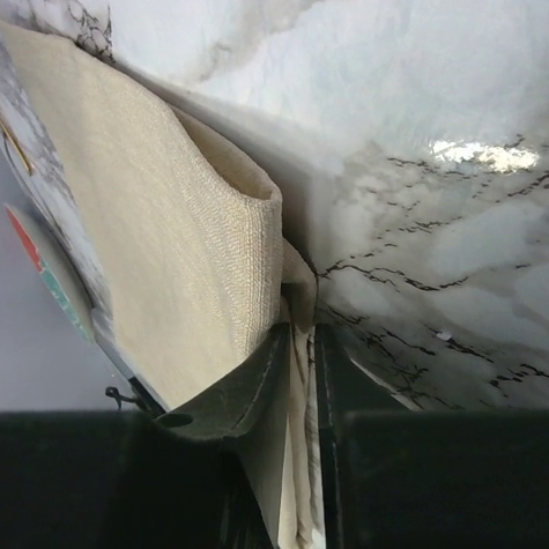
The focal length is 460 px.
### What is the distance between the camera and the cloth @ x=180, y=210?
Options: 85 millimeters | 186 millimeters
186 millimeters

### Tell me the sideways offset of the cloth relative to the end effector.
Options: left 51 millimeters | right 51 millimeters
left 51 millimeters

